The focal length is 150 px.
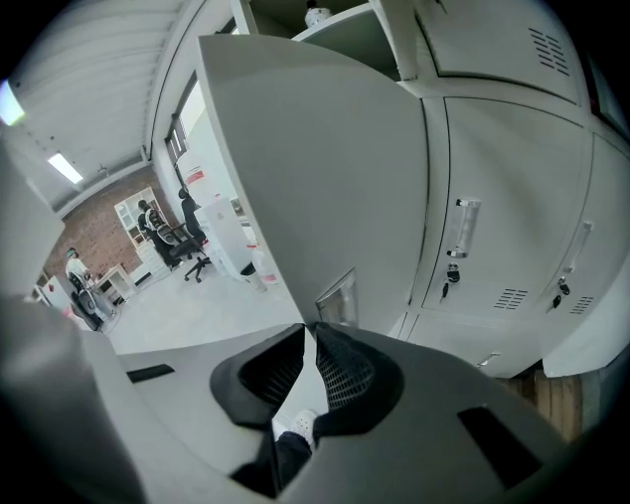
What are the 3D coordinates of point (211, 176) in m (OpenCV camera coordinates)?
(-0.929, -0.674, 1.097)

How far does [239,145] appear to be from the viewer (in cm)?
6.0

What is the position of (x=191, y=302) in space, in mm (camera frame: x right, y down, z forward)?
(-1423, 595, 1400)

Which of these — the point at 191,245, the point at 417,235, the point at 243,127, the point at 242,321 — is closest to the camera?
the point at 243,127

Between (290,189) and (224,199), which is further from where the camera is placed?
(224,199)

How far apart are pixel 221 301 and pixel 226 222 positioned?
0.784 meters

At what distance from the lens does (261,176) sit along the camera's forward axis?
7.1 cm

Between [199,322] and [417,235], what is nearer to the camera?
[417,235]

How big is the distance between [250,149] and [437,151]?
0.243m

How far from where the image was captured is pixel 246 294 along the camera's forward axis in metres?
1.315

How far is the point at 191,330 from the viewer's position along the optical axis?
3.491ft

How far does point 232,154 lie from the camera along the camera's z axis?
59mm

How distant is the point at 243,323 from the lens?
105.9 centimetres

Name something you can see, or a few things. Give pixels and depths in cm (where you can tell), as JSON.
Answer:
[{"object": "shoe", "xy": [299, 422]}, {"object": "swung-out locker door", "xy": [294, 166], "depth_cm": 7.9}]

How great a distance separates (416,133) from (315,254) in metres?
0.203

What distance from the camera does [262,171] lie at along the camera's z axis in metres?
0.070

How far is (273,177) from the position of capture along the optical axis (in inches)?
2.94

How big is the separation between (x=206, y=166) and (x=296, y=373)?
5.143 ft
